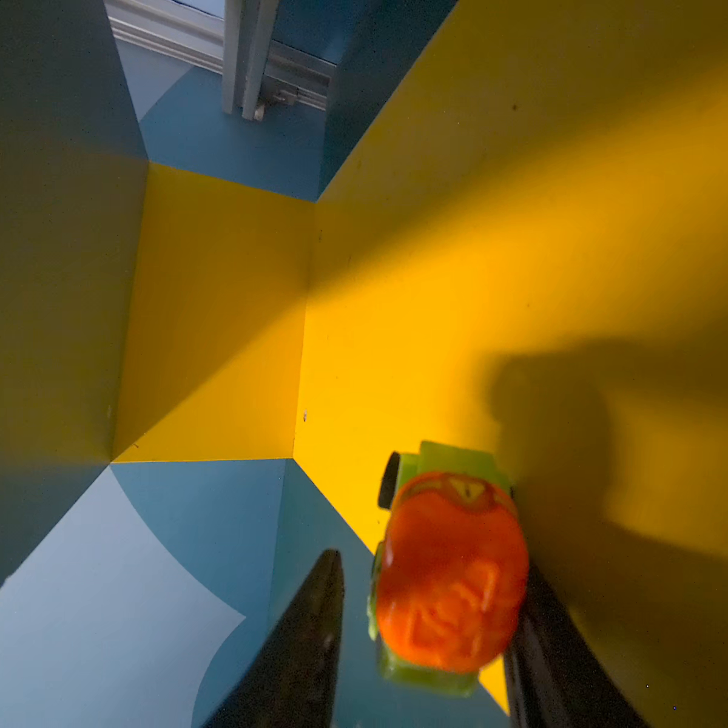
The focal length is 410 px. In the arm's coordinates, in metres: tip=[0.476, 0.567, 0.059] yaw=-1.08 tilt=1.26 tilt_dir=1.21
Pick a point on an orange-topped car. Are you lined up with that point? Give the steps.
Orange-topped car: pixel (449, 586)
Going straight down, the gripper lands at: (494, 559)
Gap right in the image ≈ 0.028 m, ignoring height (the point only appears left of the landing spot because of the viewpoint)
Gap up in the image ≈ 0.002 m
Image right, in the arm's axes = (cos(yaw), sin(yaw)) = (cos(-1.08), sin(-1.08)) = (0.471, -0.882)
Image up, in the arm's axes = (-sin(yaw), cos(yaw)) = (0.882, 0.471)
Move = gap right · image right + gap up · image up = 0.028 · (0.471, -0.882) + 0.002 · (0.882, 0.471) = (0.015, -0.024) m
Goal = tip + move = (0.476, 0.567) + (0.015, -0.024) = (0.491, 0.543) m
Length of the move = √(0.015² + (-0.024)²) = 0.028 m
Lined up (within 0.02 m)? 0.028 ≥ 0.02, so no
